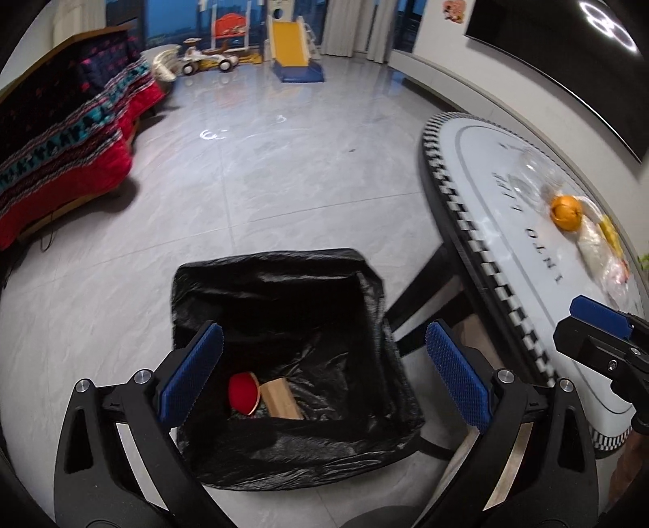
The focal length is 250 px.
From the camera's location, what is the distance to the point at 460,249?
196 millimetres

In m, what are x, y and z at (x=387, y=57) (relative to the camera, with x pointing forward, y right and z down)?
(2.595, 0.846, -2.834)

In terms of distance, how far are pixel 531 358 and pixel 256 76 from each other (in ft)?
7.560

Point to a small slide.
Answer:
[290, 41]

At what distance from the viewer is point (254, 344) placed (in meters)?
0.420

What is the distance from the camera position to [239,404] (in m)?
0.403

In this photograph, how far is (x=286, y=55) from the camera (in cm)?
168.9

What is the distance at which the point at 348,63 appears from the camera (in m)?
2.349

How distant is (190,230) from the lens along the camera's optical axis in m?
0.660

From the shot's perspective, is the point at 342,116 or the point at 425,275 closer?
the point at 425,275

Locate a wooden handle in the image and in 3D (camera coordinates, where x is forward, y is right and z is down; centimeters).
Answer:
[282, 399], at (41.4, -8.4, 25.9)

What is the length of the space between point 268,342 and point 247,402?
132mm

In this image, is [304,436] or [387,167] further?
[387,167]

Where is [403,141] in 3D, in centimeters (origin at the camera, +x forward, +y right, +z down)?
(115.4, 39.4, -61.4)

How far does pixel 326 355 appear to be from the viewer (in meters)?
0.484

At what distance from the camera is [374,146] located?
1068mm

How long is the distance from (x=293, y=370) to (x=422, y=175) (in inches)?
16.50

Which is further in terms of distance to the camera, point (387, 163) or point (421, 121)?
point (421, 121)

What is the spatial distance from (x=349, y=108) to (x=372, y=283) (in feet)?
4.439

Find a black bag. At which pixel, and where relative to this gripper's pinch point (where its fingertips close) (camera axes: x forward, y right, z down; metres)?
[276, 260], offset (0.241, -0.076, -0.035)
